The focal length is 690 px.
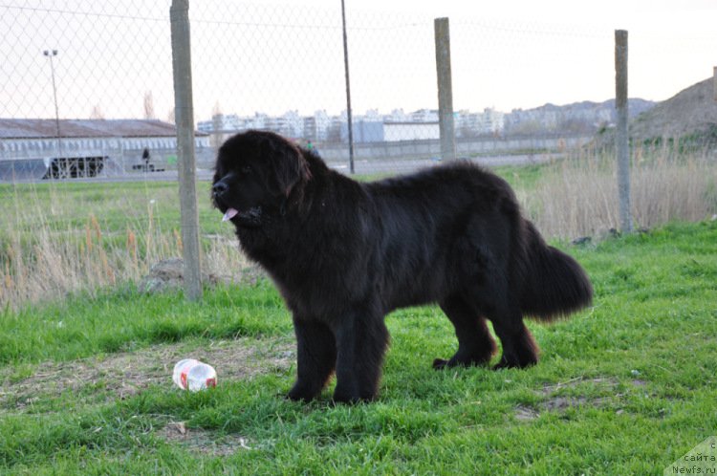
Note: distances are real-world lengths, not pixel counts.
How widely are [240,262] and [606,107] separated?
11850mm

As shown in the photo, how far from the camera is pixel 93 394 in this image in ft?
15.4

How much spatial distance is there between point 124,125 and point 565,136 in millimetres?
14941

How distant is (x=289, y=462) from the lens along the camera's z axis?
321 cm

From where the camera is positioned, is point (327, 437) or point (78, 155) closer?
point (327, 437)

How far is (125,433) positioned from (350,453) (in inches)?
51.1

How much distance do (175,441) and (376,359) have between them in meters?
1.23

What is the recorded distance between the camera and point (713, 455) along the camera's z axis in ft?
10.0

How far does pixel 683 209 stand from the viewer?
11.3 metres

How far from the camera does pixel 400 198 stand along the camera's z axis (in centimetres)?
473

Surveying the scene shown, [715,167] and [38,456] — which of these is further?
[715,167]

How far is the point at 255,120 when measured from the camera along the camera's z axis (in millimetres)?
7719

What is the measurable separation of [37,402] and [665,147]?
11031 mm

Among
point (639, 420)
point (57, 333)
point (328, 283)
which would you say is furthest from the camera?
point (57, 333)

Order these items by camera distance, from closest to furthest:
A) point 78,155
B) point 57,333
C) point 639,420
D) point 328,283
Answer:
point 639,420, point 328,283, point 57,333, point 78,155

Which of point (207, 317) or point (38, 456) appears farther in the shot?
point (207, 317)

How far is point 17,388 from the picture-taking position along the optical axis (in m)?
4.85

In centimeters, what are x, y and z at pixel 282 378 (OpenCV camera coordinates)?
(-53, 98, 480)

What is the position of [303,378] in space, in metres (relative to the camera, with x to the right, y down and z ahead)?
(-0.34, 0.88, 4.34)

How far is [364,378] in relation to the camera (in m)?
4.14

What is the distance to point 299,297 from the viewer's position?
13.8 feet

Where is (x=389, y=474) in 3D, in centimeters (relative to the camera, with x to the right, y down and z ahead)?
(14, 104, 305)

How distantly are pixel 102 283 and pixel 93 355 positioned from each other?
2078 millimetres
